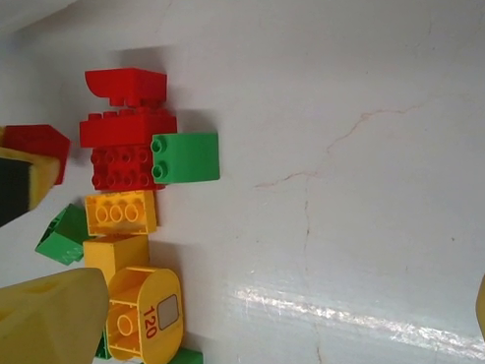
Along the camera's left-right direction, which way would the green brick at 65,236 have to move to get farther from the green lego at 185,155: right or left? left
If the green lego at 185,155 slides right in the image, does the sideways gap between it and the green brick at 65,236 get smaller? no
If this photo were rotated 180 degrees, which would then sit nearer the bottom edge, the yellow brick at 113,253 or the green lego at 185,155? the green lego
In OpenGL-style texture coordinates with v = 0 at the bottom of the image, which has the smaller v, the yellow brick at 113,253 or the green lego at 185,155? the yellow brick
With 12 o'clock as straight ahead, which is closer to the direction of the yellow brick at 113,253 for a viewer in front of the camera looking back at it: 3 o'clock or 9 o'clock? 3 o'clock
